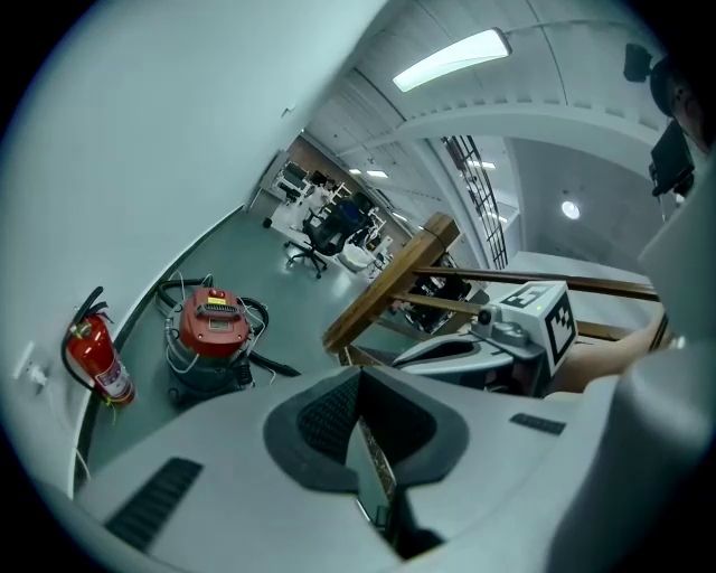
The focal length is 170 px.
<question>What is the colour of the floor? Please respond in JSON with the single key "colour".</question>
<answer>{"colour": "green"}</answer>
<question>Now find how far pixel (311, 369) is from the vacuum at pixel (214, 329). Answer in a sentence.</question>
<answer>Taking depth into account, the vacuum at pixel (214, 329) and pixel (311, 369) are 0.80 meters apart.</answer>
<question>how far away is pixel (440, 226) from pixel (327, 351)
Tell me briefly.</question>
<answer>Pixel (327, 351) and pixel (440, 226) sit about 1.21 meters from each other.</answer>
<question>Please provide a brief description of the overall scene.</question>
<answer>The photograph shows a fisheye view of an indoor workspace with a pale wall, a smooth floor and bright ceiling lights. Part of a gripper fills the foreground, with cleaning and safety equipment near the wall and a wooden structure on the other side. Office chairs and cluttered work areas are visible in the background.</answer>
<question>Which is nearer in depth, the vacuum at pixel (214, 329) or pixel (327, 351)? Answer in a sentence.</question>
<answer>Between pixel (327, 351) and the vacuum at pixel (214, 329), the nearer to the camera turns out to be the vacuum at pixel (214, 329).</answer>
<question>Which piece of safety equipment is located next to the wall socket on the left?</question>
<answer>A fire extinguisher</answer>
